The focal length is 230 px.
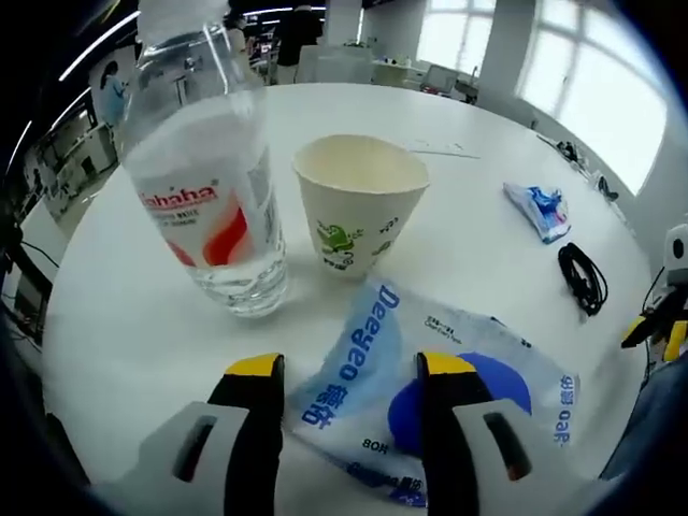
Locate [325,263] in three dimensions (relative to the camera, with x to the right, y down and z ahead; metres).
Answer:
(-0.017, 0.005, 0.151)

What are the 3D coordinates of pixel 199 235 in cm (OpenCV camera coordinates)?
(-5.4, -0.7, 6.8)

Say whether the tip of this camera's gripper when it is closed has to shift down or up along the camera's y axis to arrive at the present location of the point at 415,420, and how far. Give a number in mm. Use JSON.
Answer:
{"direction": "down", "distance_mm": 38}

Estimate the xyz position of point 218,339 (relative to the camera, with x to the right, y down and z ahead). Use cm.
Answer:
(-8.7, 5.5, 12.4)

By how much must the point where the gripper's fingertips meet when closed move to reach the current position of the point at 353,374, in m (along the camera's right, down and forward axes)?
(0.004, 0.011, -0.018)

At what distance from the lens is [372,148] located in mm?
130

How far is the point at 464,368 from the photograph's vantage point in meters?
0.086

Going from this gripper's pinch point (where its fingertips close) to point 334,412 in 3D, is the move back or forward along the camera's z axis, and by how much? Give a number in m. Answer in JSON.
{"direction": "back", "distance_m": 0.026}

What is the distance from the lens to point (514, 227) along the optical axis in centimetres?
22.7

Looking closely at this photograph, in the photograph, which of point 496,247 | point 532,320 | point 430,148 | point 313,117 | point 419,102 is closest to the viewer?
point 532,320

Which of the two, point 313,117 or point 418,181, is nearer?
point 418,181

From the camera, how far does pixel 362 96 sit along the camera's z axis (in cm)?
51.9

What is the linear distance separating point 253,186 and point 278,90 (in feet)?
2.308

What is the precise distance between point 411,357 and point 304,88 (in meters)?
0.754

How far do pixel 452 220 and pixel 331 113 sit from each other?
335mm

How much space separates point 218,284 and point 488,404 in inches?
4.94

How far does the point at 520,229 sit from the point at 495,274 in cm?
10.7

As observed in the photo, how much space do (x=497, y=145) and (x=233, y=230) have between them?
1.955 ft

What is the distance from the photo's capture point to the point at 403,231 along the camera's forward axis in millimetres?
199

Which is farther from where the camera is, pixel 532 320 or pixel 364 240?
pixel 532 320

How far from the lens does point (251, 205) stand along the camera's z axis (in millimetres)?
74

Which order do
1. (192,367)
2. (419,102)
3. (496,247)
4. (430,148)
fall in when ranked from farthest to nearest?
(419,102), (430,148), (496,247), (192,367)

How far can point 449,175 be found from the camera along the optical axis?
0.276 meters

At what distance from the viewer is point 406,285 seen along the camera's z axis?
16.5cm

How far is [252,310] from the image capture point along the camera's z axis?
12.5 centimetres

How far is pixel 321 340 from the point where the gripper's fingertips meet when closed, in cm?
1.8
